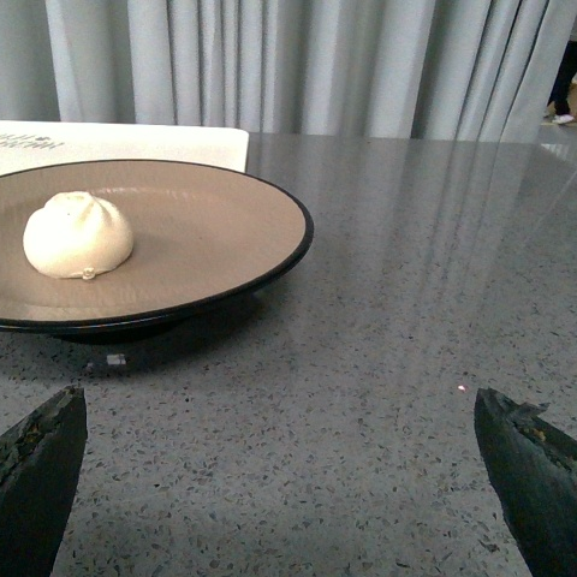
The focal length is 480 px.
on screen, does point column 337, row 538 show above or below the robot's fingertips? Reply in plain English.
In the photo, point column 337, row 538 is below the robot's fingertips.

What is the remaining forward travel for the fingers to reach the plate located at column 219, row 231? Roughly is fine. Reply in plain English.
To be level with the plate located at column 219, row 231, the gripper must still advance 0.21 m.

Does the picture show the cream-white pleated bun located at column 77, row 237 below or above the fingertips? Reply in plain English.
In the picture, the cream-white pleated bun located at column 77, row 237 is above the fingertips.

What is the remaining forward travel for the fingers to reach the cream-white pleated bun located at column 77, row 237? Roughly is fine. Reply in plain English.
To be level with the cream-white pleated bun located at column 77, row 237, the gripper must still advance 0.15 m.

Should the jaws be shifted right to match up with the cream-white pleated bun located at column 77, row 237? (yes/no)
No

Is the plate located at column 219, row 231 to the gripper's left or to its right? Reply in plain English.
For alignment with the plate located at column 219, row 231, the direction of travel is left.

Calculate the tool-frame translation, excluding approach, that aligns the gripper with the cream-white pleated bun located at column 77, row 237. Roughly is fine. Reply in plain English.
The sideways and vertical offset from the gripper's axis to the cream-white pleated bun located at column 77, row 237 is 0.09 m left and 0.03 m down.

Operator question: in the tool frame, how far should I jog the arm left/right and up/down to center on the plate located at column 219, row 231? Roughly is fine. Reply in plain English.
To line the gripper up with the plate located at column 219, row 231 in its own frame, it should move 0.02 m left and 0.05 m down.

